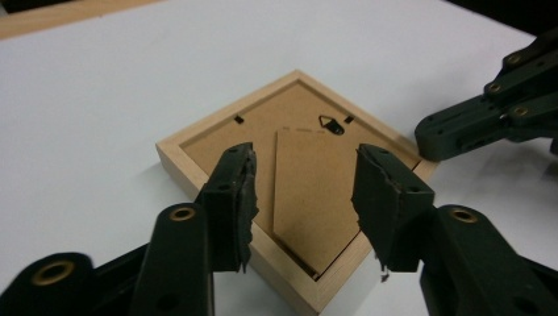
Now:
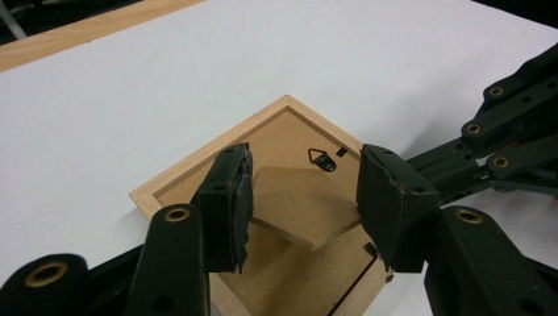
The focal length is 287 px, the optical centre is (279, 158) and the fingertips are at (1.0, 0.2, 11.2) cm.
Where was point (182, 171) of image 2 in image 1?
[205, 127]
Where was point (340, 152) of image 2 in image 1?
[347, 119]
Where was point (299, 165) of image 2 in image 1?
[311, 128]
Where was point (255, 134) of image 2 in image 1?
[270, 101]
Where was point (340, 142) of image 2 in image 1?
[347, 112]
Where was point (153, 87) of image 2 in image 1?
[166, 60]
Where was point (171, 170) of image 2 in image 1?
[195, 125]
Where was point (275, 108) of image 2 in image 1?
[287, 80]
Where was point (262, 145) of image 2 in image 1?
[277, 110]
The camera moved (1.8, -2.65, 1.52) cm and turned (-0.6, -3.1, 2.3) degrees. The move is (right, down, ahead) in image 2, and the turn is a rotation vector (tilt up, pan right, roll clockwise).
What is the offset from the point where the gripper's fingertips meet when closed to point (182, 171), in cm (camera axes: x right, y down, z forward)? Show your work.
In image 1: (205, 127)
Lens distortion: small
Without the rotation = (205, 127) rotated by (0.6, 3.1, -2.3) degrees = (220, 127)
Shift in y = 127 − 171 = -44 px
Pixels from centre = 127 − 158 = -31 px
Depth = (focal length × move down − pixels from centre × move ahead) ÷ shift = (287 × (-2.65) − (-31) × 1.52) ÷ (-44) = (-760.55 − (-47.12)) ÷ (-44) = -713.43 ÷ (-44) = 16.2 cm
Right of the camera = (x − centre x) × depth ÷ focal length = (182 − 279) × 16.2 ÷ 287 = -5.5 cm
Down from the camera = (y − centre y) × depth ÷ focal length = (171 − 158) × 16.2 ÷ 287 = 0.7 cm
Offset = (right, down, depth) − fingertips = (-5.5, 0.7, 16.2) − (1.0, 0.2, 11.2) = (-6.5, 0.5, 5.0) cm
Between the fingers? no
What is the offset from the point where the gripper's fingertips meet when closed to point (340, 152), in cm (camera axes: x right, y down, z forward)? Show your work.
In image 1: (347, 119)
Lens distortion: small
Without the rotation = (347, 119) rotated by (0.6, 3.1, -2.3) degrees = (362, 112)
Shift in y = 112 − 152 = -40 px
Pixels from centre = 112 − 158 = -46 px
Depth = (focal length × move down − pixels from centre × move ahead) ÷ shift = (287 × (-2.65) − (-46) × 1.52) ÷ (-40) = (-760.55 − (-69.92)) ÷ (-40) = -690.63 ÷ (-40) = 17.3 cm
Right of the camera = (x − centre x) × depth ÷ focal length = (340 − 279) × 17.3 ÷ 287 = 3.7 cm
Down from the camera = (y − centre y) × depth ÷ focal length = (152 − 158) × 17.3 ÷ 287 = -0.4 cm
Offset = (right, down, depth) − fingertips = (3.7, -0.4, 17.3) − (1.0, 0.2, 11.2) = (2.7, -0.6, 6.1) cm
Between the fingers? no
